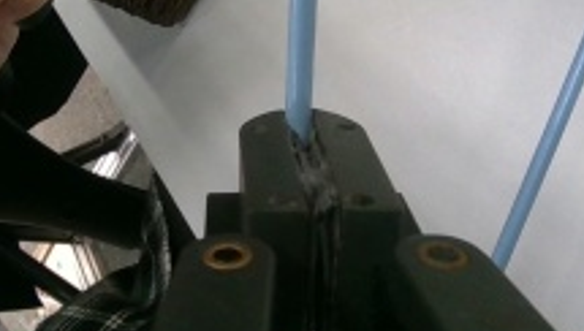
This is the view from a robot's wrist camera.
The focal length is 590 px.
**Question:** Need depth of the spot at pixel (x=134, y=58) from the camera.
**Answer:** 0.378 metres.

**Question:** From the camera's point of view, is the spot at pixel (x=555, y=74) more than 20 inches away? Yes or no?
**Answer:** no

